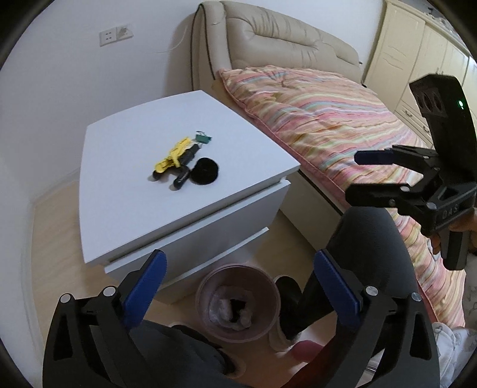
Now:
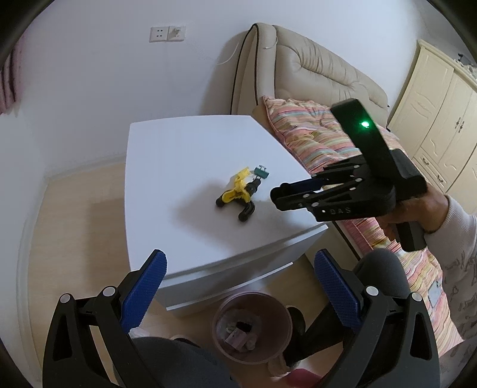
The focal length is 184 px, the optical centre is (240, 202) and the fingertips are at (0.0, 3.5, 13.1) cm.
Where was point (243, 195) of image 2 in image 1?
[174, 161]
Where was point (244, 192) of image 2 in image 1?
[175, 158]
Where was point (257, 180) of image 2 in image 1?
[195, 145]
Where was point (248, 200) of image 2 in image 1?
[179, 165]
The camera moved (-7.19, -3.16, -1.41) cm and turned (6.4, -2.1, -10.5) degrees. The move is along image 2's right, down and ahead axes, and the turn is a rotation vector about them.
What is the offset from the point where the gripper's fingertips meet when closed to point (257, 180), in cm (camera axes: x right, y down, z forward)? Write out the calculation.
Same point in image 1: (195, 145)
Lens distortion: small
With the camera's turn undone = (195, 145) rotated by (-6.4, 2.1, 10.5) degrees = (212, 161)
Shift in x = 212 - 257 = -45 px
Pixels from centre = 212 - 240 = -28 px
Depth = (focal length * move right - pixels from centre * move ahead) / shift = (184 * (-7.19) - (-28) * (-1.41)) / (-45) = (-1322.96 - 39.48) / (-45) = -1362.44 / (-45) = 30.3 cm
Right of the camera = (x - centre x) * depth / focal length = (257 - 240) * 30.3 / 184 = 2.8 cm
Down from the camera = (y - centre y) * depth / focal length = (180 - 202) * 30.3 / 184 = -3.6 cm
From the fingertips = (right, down, depth) - fingertips = (2.8, -3.6, 30.3) - (0.0, 3.5, 13.1) = (2.8, -7.1, 17.2) cm
Would closing now pinch that exact spot? no
